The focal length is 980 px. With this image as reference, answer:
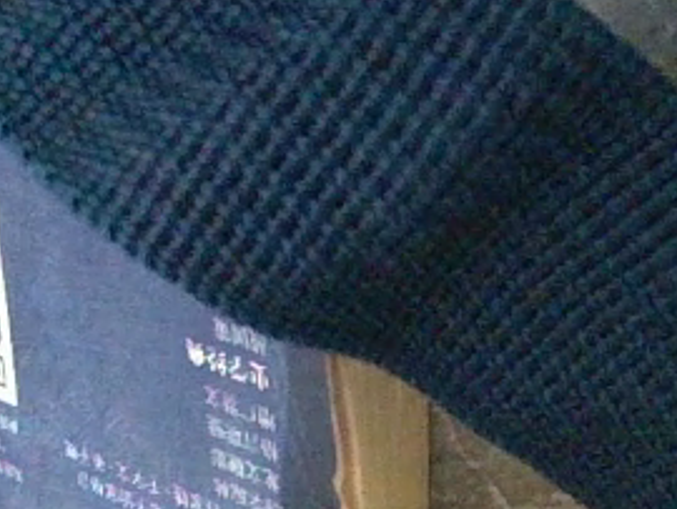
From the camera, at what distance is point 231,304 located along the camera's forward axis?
0.220ft

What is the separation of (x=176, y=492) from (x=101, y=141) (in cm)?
4.2

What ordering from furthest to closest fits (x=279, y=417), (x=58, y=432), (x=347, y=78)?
(x=58, y=432)
(x=279, y=417)
(x=347, y=78)

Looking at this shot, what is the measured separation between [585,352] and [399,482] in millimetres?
24

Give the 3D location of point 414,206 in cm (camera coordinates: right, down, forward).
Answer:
(0.5, -0.3, 6.4)

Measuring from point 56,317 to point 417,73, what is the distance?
55 mm

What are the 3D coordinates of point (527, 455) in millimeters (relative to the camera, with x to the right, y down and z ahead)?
(14, 15, 73)

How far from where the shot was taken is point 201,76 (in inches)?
2.62

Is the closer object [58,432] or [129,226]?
[129,226]

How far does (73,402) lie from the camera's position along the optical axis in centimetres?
10.4

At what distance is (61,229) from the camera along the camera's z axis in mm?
98

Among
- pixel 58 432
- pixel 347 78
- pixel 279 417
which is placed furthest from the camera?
pixel 58 432

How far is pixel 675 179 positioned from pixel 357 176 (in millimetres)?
20

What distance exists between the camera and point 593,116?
6.2 centimetres

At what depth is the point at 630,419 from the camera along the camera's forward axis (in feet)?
0.221

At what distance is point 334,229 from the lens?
6.5cm

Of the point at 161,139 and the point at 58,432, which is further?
the point at 58,432

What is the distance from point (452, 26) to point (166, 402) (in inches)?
1.92

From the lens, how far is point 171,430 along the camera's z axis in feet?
0.310

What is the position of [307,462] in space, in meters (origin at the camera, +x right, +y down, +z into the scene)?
(-0.003, 0.018, 0.083)

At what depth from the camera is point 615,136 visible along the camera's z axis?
0.062 m
